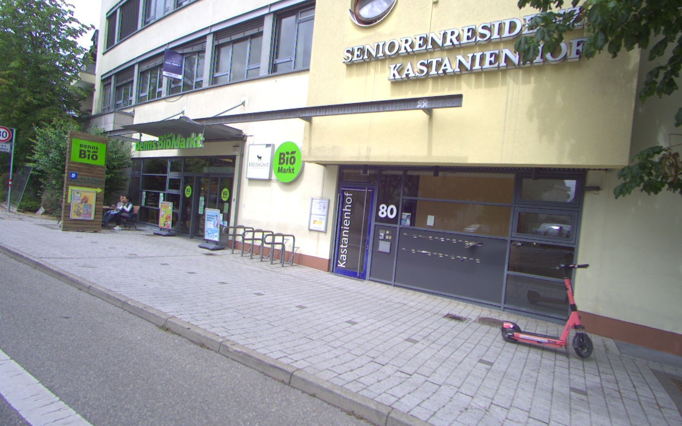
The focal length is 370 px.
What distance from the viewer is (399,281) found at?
328 inches

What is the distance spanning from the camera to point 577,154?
19.4ft

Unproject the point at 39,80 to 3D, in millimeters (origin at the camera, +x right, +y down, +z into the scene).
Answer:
(-12824, -5427, 15917)

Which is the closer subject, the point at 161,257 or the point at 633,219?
the point at 633,219

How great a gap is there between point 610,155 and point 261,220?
27.7ft

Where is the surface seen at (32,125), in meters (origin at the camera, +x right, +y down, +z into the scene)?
(-11.48, -3.13, 13.91)

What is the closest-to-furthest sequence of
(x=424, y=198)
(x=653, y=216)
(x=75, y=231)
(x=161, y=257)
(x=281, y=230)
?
(x=653, y=216) < (x=161, y=257) < (x=424, y=198) < (x=281, y=230) < (x=75, y=231)

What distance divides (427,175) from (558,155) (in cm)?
377

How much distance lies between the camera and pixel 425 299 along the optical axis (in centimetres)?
752

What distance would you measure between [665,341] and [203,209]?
12.5m

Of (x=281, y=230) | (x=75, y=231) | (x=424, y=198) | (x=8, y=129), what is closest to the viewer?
(x=424, y=198)

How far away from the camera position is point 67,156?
13.9 metres

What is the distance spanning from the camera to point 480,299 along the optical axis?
7.43 m

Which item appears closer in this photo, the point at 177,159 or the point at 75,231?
the point at 75,231

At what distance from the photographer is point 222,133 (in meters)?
11.1

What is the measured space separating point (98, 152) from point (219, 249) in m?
4.98

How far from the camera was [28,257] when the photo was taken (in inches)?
278

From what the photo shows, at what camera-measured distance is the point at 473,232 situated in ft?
29.6

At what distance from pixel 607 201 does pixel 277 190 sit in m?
7.74

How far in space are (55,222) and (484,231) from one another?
48.6 feet

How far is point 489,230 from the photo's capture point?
8806mm

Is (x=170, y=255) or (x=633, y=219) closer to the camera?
(x=633, y=219)

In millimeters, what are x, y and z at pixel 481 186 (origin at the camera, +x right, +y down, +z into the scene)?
(3442, -616, 8951)
